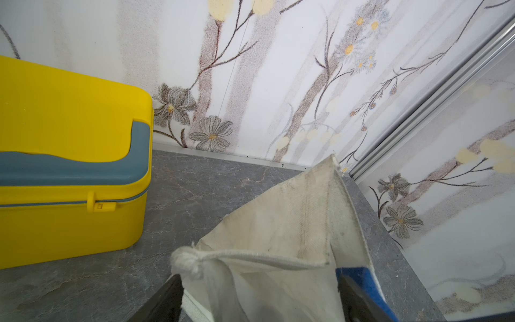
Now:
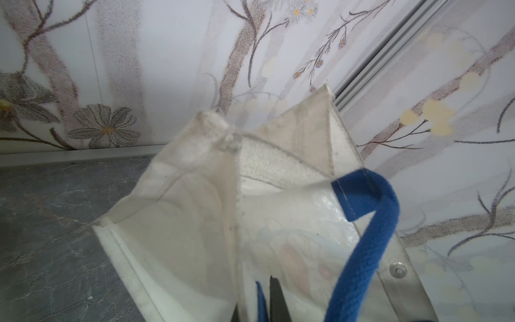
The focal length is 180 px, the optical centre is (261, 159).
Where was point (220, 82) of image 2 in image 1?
[295, 111]
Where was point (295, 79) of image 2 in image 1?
[351, 117]
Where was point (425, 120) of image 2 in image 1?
[484, 158]
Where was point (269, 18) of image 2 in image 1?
[340, 68]
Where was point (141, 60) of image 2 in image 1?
[251, 89]
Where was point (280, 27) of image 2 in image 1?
[346, 75]
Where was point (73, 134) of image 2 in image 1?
[192, 135]
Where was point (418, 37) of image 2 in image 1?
[464, 89]
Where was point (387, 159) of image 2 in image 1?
[447, 197]
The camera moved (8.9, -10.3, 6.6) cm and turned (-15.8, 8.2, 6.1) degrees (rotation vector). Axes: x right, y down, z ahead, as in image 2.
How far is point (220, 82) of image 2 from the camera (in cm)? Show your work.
Same point in image 1: (295, 111)
Lens distortion: small
Without the rotation = (295, 111) rotated by (15.8, -8.2, -6.1) degrees = (263, 51)
Parallax in x = 263 − 220 = 43 px
Pixels from centre = 263 − 261 = 2 px
Depth = (focal length × move right − pixels from centre × move ahead) / parallax = (180 × 8.9 − 2 × 6.6) / 43 = (1602 − 13.2) / 43 = 1588.8 / 43 = 36.9 cm
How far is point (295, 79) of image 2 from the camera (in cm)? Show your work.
Same point in image 1: (351, 117)
Lens distortion: small, but non-square pixels can throw off triangulation
Depth by eye ≈ 46.4 cm
